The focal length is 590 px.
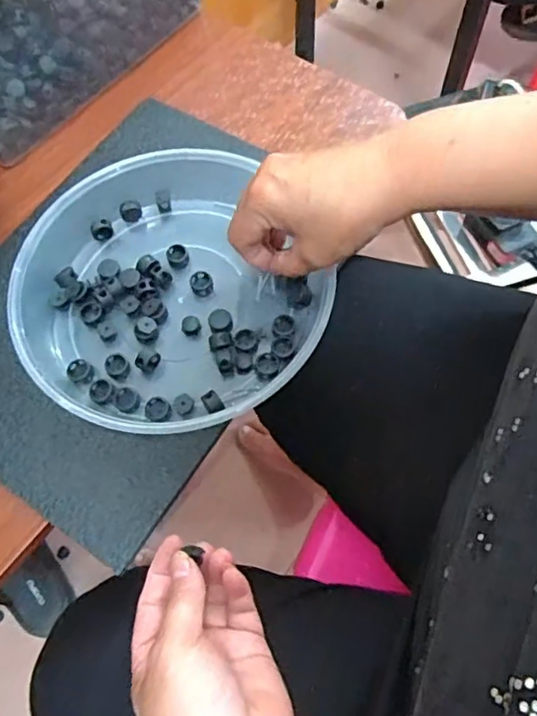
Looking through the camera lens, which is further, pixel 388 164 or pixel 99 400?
pixel 99 400

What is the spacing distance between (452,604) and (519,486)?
4.4 cm

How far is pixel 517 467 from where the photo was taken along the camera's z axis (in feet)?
0.595

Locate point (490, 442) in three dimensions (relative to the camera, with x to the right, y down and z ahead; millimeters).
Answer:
(76, 29, 204)

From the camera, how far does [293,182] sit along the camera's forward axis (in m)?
0.362

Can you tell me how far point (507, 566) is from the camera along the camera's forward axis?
0.536 ft

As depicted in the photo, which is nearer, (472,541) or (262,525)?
(472,541)

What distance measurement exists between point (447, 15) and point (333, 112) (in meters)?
1.043

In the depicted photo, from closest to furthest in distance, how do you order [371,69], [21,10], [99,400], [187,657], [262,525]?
[187,657] → [99,400] → [21,10] → [262,525] → [371,69]

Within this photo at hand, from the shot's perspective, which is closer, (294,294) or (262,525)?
(294,294)

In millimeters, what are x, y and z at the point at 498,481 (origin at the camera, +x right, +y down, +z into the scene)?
(72, 39, 188)

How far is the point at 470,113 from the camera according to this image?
0.331 metres

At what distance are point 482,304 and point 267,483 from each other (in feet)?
1.623

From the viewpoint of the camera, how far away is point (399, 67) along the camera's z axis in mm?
1379

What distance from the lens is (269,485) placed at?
0.865 meters

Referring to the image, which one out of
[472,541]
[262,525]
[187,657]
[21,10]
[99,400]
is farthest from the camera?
[262,525]

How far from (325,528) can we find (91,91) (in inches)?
18.81

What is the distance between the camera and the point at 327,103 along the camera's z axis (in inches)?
21.38

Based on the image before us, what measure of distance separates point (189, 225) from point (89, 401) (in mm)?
174

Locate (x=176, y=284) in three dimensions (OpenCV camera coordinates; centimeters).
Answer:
(-7.3, -5.8, 46.6)

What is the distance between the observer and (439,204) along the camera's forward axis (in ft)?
1.139

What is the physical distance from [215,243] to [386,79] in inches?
43.73

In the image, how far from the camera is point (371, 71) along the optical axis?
4.589 feet
